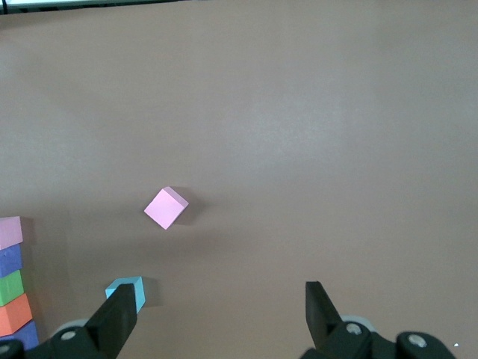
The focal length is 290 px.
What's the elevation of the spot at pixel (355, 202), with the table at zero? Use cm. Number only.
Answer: 0
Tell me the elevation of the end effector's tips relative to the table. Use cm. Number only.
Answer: 48
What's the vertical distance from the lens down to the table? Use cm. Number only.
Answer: 64
